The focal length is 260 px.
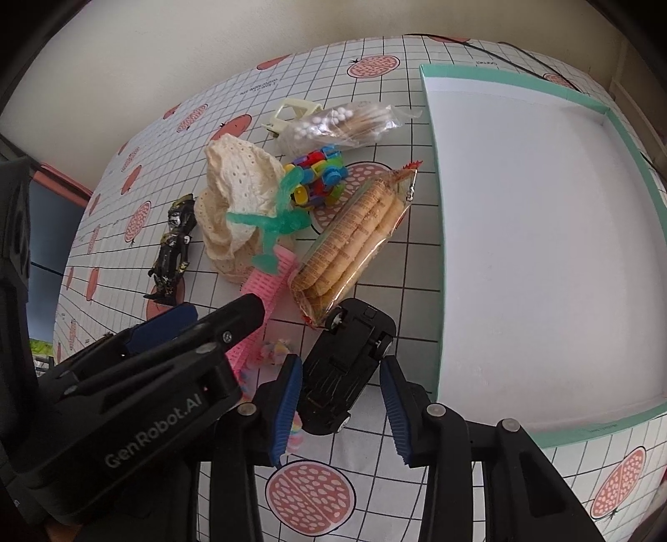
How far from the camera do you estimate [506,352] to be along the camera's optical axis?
118 millimetres

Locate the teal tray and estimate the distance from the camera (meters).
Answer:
(528, 222), 0.128 meters

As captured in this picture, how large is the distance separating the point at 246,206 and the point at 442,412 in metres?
0.134

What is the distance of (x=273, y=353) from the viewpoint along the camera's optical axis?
0.145m

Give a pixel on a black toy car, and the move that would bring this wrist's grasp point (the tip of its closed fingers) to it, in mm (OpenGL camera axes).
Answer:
[350, 350], offset (5, 9, 7)

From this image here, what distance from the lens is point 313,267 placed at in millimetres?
125

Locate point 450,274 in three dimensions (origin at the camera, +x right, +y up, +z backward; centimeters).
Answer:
(6.5, 1.2, -13.8)

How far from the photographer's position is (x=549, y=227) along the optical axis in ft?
0.402

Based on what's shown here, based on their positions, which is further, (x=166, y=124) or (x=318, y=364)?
(x=166, y=124)

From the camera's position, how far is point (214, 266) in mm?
198

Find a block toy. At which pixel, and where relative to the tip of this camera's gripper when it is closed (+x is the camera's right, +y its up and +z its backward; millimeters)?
[319, 175], offset (-13, 110, -17)

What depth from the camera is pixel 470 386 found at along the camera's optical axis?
12.1 cm

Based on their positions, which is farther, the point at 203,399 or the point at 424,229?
the point at 424,229

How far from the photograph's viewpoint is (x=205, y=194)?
0.163m

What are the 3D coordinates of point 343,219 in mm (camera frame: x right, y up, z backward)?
(3, 39, -129)

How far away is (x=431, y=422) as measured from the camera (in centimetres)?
7.1

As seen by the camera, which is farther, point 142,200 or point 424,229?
point 142,200

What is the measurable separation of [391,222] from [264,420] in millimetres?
105

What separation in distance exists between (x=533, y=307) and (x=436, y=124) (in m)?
0.156

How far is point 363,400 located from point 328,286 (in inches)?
2.73
